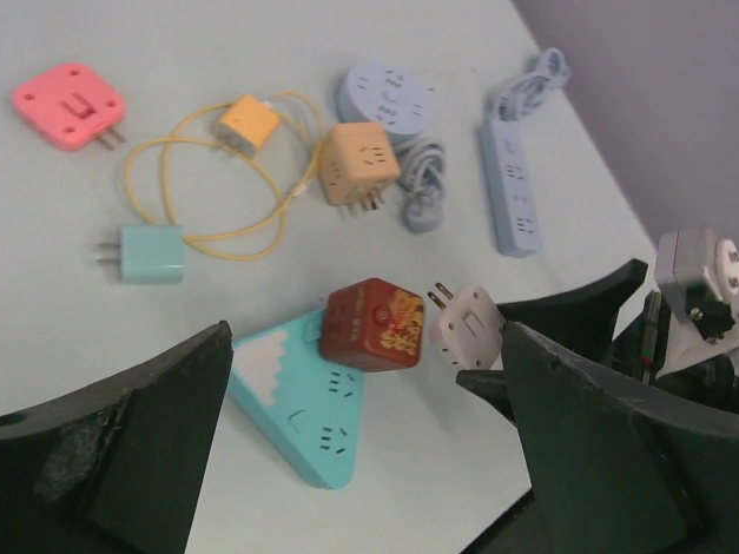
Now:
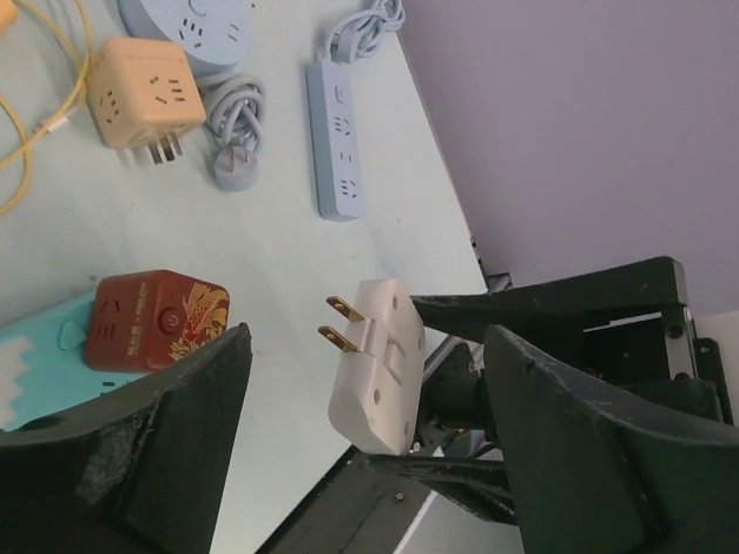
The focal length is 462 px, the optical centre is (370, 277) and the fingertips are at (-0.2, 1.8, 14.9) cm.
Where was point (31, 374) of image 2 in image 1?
[287, 356]
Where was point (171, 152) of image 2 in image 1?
[375, 204]
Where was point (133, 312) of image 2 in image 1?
[354, 309]
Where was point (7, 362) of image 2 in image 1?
[272, 347]
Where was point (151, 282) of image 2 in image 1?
[366, 286]
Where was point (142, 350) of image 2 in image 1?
[361, 336]
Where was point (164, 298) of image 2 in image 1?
[376, 298]
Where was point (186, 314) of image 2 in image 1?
[392, 312]
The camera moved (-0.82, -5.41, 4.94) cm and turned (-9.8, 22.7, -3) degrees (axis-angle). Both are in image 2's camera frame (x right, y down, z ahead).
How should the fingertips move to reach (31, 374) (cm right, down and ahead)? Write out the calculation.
Match in image 1: (287, 356)
Lens distortion: small
With the camera's turn undone = (287, 356) rotated by (9.8, -22.7, 3) degrees = (71, 271)
Shift in y = 271 - 374 = -103 px
Pixels from centre = 271 - 277 = -6 px
Depth = (focal length * move down - pixels from centre * move ahead) / shift = (462 * (-5.41) - (-6) * 4.94) / (-103) = (-2499.42 - (-29.64)) / (-103) = -2469.78 / (-103) = 24.0 cm
Right of the camera ~ -17.9 cm
Down from the camera ~ 5.1 cm
Offset = (right, down, depth) - fingertips = (-17.9, 5.1, 24.0) - (-0.2, 1.8, 14.9) = (-17.7, 3.3, 9.1) cm
Between the fingers? no
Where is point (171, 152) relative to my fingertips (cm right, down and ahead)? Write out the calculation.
Match in image 1: (375, 204)
Lens distortion: small
With the camera's turn undone = (375, 204) rotated by (9.8, -22.7, 3) degrees = (185, 105)
Shift in y = 105 - 152 = -47 px
Pixels from centre = 105 - 277 = -172 px
Depth = (focal length * move down - pixels from centre * move ahead) / shift = (462 * (-5.41) - (-172) * 4.94) / (-47) = (-2499.42 - (-849.68)) / (-47) = -1649.74 / (-47) = 35.1 cm
Right of the camera ~ -15.3 cm
Down from the camera ~ -9.5 cm
Offset = (right, down, depth) - fingertips = (-15.3, -9.5, 35.1) - (-0.2, 1.8, 14.9) = (-15.1, -11.3, 20.2) cm
Between the fingers? no
